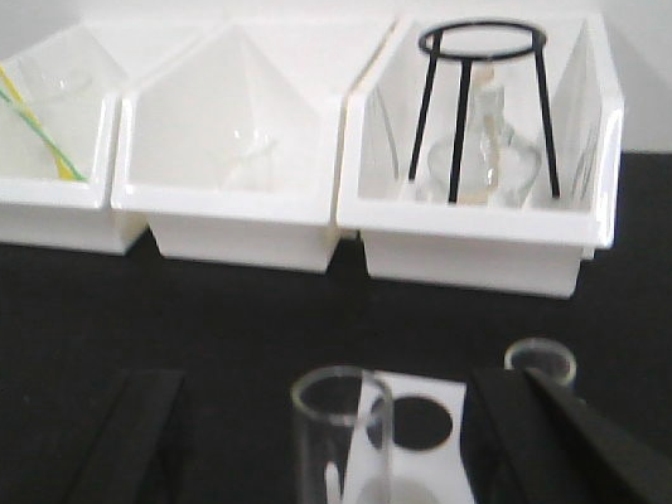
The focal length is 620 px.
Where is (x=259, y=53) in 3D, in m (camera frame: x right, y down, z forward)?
(-0.070, -0.180, 0.565)

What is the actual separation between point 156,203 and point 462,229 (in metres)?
0.197

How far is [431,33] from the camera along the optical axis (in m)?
0.432

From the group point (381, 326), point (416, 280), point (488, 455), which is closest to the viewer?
point (488, 455)

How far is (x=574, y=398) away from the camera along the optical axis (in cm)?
9.8

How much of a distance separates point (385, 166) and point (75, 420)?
0.258 meters

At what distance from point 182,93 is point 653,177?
0.373 m

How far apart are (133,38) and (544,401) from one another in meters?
0.585

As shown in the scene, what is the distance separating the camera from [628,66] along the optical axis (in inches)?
19.95

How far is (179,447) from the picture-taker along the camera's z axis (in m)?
0.101

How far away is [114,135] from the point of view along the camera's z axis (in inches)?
16.60

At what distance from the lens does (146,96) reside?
431 millimetres

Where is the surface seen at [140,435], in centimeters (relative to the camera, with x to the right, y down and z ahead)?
(-2.8, 2.6, 8.9)

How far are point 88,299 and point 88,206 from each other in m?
0.064

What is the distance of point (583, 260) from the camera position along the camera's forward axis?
0.421m

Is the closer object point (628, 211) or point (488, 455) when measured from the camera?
point (488, 455)

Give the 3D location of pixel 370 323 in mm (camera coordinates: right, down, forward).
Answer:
(21, 44, 382)

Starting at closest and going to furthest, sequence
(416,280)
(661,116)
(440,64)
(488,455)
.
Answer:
(488,455) → (416,280) → (440,64) → (661,116)

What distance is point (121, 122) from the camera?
419 mm

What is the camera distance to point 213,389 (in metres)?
0.346

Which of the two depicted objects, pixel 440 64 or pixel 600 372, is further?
pixel 440 64

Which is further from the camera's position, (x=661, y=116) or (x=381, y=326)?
(x=661, y=116)

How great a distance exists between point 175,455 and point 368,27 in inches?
19.33
